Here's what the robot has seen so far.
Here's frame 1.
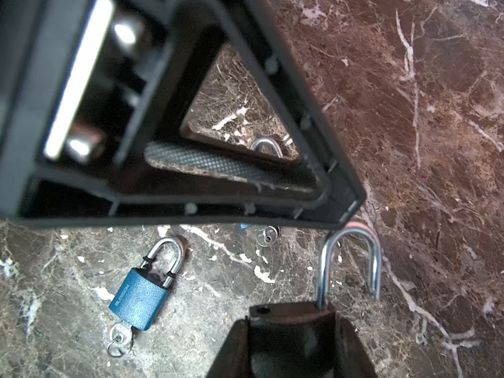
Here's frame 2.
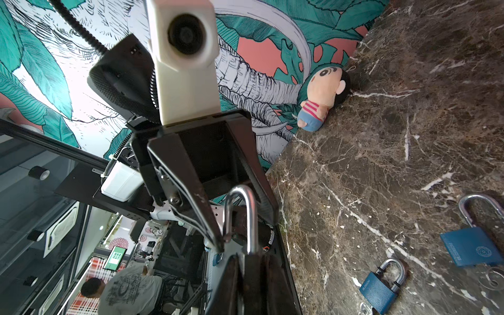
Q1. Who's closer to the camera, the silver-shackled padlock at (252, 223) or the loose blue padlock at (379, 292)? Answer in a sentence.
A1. Measured from the camera, the closer of the silver-shackled padlock at (252, 223) and the loose blue padlock at (379, 292) is the silver-shackled padlock.

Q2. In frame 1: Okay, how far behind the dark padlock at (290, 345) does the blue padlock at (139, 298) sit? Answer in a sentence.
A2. Behind the dark padlock at (290, 345), at a greater camera distance, sits the blue padlock at (139, 298), by 14.6 centimetres.

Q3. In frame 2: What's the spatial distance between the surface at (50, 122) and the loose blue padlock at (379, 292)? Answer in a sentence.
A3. distance from the surface at (50, 122) to the loose blue padlock at (379, 292) is roughly 100.0 centimetres

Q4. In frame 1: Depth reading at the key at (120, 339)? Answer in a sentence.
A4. The distance between the lens and the key at (120, 339) is 23.5 centimetres.

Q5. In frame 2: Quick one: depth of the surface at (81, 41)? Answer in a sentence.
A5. The range from the camera to the surface at (81, 41) is 51.0 centimetres.

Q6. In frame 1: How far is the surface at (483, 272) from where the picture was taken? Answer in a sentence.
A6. The depth of the surface at (483, 272) is 20.5 centimetres.

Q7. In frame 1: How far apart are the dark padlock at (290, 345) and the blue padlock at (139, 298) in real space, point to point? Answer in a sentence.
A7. The distance of the dark padlock at (290, 345) from the blue padlock at (139, 298) is about 18.4 centimetres.

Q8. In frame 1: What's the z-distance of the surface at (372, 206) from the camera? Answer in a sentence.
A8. The estimated depth of the surface at (372, 206) from the camera is 22.9 centimetres.

